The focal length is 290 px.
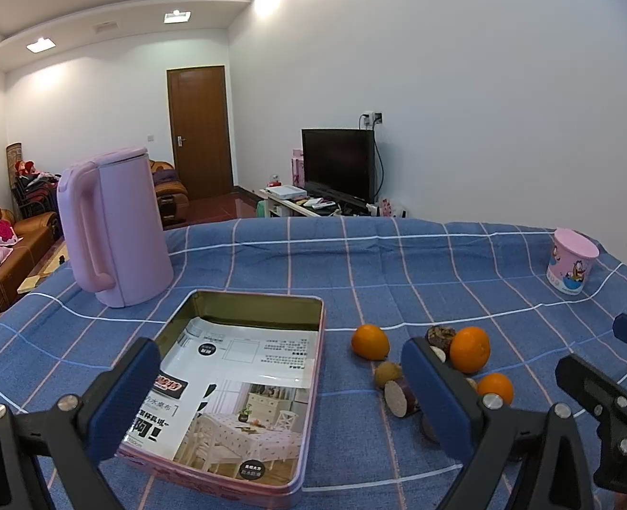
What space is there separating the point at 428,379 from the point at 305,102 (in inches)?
100.14

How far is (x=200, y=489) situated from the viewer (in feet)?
0.453

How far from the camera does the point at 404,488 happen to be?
14.9 cm

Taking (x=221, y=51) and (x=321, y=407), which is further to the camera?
(x=221, y=51)

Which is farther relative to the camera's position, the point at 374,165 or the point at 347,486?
the point at 374,165

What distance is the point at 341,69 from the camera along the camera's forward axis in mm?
1759

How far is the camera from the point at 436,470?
159 mm

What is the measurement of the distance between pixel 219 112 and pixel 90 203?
13.880 ft

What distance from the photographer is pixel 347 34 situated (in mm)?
1574

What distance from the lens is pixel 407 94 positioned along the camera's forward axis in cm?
137.7

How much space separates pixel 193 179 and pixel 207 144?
0.563 m

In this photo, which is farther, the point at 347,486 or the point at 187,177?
the point at 187,177

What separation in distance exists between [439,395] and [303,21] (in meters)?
2.712

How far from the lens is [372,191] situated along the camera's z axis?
1671 millimetres

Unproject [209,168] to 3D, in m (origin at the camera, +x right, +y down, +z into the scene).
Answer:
(-1.536, -1.300, 4.021)

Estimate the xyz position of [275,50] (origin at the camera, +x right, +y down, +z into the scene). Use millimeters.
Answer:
(-317, -2071, 2408)

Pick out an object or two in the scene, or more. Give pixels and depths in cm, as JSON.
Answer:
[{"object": "open pink tin", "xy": [240, 379], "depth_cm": 24.8}]

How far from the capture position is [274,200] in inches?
88.81
